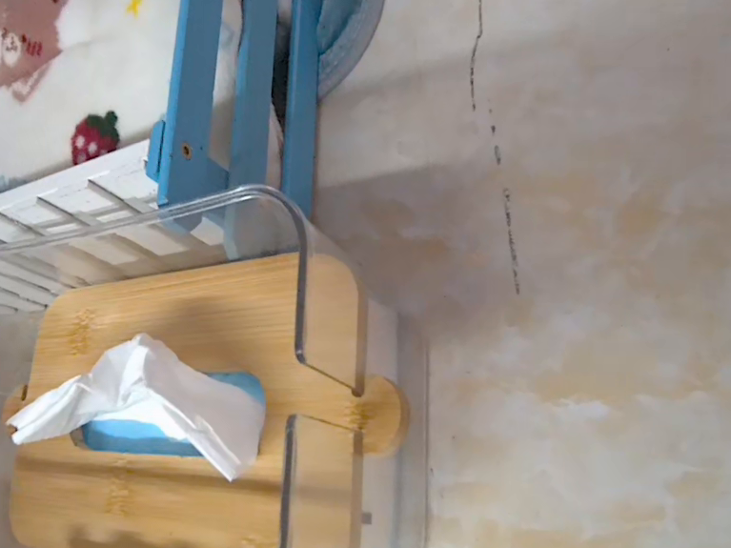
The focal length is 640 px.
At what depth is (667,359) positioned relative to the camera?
0.792 feet

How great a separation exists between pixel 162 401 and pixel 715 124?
0.215 meters

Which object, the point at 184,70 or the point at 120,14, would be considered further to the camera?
the point at 120,14

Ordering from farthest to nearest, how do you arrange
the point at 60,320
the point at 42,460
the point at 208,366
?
the point at 60,320 > the point at 42,460 > the point at 208,366

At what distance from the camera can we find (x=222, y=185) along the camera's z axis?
254 mm

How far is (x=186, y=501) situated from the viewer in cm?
22.3

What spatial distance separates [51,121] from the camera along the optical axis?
0.309 meters

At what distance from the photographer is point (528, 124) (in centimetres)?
28.9

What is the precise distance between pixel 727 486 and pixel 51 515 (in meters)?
0.245

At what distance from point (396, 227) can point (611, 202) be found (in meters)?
0.084

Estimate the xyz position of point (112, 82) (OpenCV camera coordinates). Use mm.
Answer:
(-122, -86, 291)

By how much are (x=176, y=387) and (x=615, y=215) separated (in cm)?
17.2

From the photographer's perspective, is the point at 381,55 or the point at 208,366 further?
the point at 381,55

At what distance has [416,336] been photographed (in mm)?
278

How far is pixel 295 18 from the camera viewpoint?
32.7cm

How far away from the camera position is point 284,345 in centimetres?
22.7

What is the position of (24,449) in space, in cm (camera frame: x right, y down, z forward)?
(-15.7, 7.5, 26.7)

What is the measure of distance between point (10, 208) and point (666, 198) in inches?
10.46

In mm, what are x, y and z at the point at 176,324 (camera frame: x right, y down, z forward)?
(-78, 19, 251)

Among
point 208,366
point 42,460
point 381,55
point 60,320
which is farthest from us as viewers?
point 381,55

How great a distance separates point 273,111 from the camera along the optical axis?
0.299m

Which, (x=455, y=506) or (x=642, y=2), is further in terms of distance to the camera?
(x=642, y=2)

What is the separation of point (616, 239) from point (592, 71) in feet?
0.227
